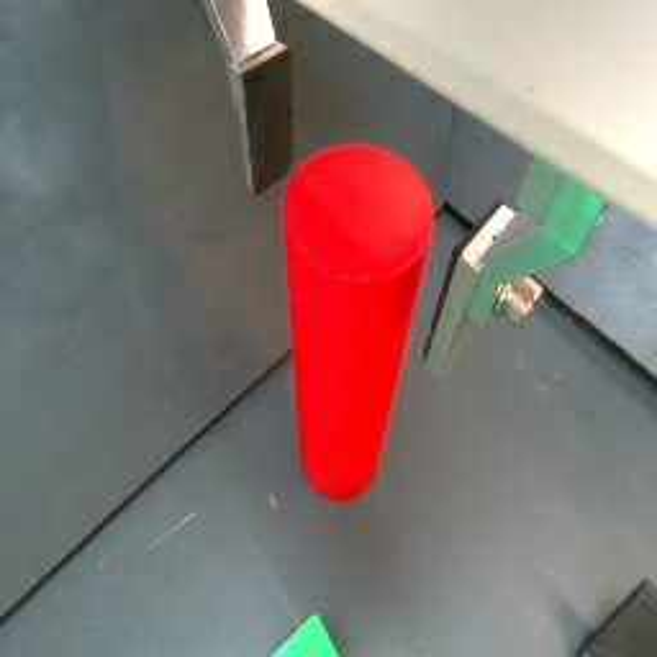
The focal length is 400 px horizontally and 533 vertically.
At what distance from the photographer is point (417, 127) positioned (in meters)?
0.317

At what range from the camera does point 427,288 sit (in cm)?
31.2

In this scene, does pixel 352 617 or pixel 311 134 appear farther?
pixel 311 134

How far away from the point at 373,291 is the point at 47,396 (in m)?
0.184

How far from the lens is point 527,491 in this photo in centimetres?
24.2

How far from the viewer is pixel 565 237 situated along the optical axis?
0.089m

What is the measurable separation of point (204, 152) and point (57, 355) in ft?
0.384

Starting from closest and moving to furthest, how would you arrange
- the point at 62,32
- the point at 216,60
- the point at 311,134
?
1. the point at 62,32
2. the point at 216,60
3. the point at 311,134

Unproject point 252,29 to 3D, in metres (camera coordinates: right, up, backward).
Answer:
(-0.022, 0.075, -0.131)

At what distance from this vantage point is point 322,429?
18.5 cm

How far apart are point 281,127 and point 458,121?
0.238m

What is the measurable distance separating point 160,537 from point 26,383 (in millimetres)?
94

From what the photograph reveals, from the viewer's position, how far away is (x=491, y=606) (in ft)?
0.703

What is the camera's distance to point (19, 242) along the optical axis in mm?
198

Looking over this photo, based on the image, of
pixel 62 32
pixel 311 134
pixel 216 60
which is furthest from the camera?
pixel 311 134

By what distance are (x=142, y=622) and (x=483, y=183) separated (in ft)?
1.077

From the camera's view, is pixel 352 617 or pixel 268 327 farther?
pixel 268 327

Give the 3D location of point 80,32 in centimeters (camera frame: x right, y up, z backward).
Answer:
(-12.4, 11.7, -20.6)

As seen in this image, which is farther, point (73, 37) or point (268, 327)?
point (268, 327)

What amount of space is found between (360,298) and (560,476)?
199 mm

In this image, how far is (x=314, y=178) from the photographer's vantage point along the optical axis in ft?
0.454

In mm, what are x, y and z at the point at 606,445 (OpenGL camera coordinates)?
(184, -55, -256)

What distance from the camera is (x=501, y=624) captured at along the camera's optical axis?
8.28 inches
